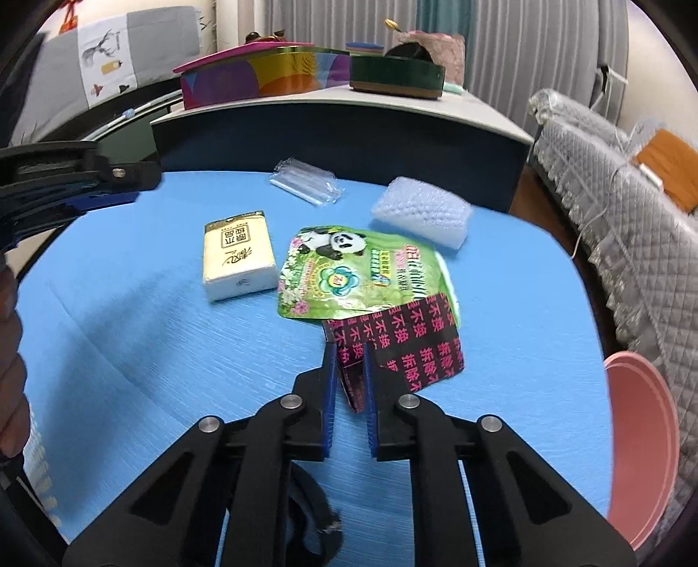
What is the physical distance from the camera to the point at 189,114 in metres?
0.29

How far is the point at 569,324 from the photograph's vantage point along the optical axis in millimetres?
167

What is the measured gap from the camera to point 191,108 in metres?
0.32

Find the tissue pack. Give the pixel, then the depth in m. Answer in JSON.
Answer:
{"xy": [238, 259], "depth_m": 0.172}

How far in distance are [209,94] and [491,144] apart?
1.326 feet

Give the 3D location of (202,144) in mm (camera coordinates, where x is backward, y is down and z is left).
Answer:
(-327, -219, 227)

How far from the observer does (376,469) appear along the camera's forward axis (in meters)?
0.11

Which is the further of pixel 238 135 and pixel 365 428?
pixel 238 135

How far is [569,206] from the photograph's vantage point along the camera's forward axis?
0.76 metres

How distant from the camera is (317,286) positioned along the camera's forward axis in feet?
0.57

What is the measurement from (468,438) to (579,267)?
1.00m

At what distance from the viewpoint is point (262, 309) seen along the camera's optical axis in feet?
0.58

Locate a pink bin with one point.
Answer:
(641,441)

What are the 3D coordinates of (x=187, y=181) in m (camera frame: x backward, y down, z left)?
(-0.328, -0.158, 0.243)

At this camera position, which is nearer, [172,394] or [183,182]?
[172,394]

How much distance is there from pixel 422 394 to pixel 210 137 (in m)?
0.41

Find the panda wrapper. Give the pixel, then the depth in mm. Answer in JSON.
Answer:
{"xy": [350, 270], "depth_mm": 183}

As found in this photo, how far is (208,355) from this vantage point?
0.491 feet

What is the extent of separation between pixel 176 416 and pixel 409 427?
134 millimetres

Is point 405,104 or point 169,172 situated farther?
point 169,172
